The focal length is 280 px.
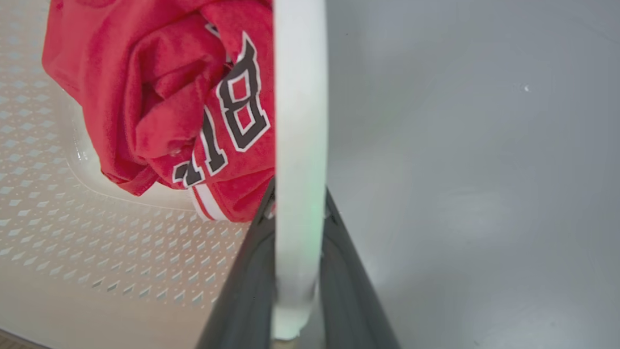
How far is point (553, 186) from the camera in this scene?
24.1cm

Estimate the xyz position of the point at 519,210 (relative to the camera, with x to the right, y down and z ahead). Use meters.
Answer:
(0.185, 0.032, 0.255)

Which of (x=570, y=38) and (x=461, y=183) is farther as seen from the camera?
(x=461, y=183)

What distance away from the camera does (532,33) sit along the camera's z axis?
18.6cm

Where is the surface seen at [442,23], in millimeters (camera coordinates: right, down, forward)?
(91, -104, 193)

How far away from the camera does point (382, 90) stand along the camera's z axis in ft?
0.729

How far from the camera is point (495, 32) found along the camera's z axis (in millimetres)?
189

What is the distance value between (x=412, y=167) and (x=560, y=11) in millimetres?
142

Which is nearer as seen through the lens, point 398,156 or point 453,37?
point 453,37

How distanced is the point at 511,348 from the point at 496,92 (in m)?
0.268

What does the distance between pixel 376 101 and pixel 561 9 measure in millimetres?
128

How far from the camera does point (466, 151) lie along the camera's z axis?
240 mm

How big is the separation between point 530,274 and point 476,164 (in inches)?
4.94

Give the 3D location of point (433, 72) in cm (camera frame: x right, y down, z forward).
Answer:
(9.0, -7.5, 20.9)

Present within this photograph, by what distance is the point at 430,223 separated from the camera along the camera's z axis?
271mm

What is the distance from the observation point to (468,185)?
25.4 cm

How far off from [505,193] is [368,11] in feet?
0.629

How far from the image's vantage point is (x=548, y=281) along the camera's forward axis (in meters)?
0.270

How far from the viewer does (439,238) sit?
27.5 centimetres

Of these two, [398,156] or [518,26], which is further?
[398,156]

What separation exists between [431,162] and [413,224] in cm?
6.3
